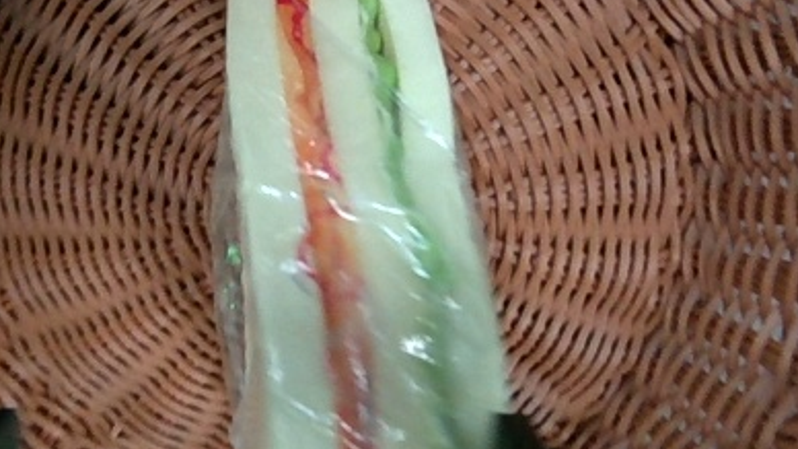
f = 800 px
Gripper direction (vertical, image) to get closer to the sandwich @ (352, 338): up.
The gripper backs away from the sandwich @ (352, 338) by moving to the left.
